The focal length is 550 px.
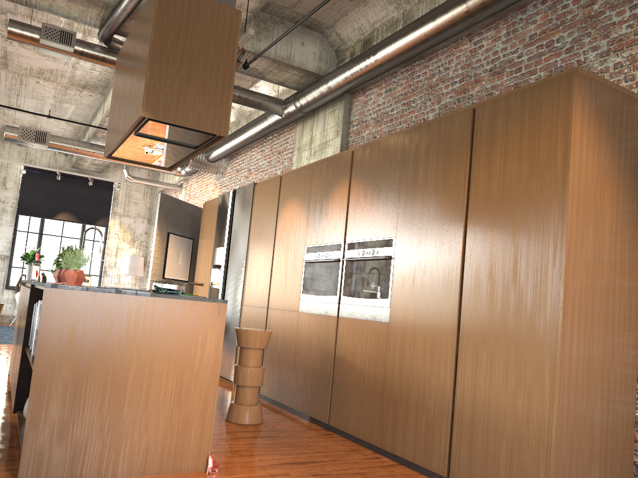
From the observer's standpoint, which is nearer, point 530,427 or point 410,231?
point 530,427

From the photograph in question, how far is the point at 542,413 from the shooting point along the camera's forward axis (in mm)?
3560

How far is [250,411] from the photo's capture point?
225 inches

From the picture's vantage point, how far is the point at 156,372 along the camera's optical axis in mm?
3875

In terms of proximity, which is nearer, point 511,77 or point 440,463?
point 440,463

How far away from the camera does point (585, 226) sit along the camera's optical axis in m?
3.68

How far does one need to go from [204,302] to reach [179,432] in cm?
94

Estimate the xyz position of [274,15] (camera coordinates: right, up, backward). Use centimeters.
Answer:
(-62, 338, -775)

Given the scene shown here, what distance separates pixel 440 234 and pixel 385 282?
31.7 inches

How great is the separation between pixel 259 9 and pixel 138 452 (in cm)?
503

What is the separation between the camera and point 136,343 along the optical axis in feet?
12.5

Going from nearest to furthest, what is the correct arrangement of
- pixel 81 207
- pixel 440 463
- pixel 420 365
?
1. pixel 440 463
2. pixel 420 365
3. pixel 81 207

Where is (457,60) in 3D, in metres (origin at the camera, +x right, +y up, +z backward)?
(1.53, 2.16, -6.08)

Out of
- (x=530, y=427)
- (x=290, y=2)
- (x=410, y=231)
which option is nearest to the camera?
(x=530, y=427)

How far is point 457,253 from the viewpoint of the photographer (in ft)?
14.5

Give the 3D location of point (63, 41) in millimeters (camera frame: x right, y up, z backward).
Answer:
(-3253, 2742, -7023)

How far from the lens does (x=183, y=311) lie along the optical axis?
157 inches

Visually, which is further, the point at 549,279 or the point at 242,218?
the point at 242,218

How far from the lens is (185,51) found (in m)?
4.12

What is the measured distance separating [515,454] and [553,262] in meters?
1.31

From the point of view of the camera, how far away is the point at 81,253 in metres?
4.06

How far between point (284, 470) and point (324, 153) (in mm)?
5097

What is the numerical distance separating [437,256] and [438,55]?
293 centimetres
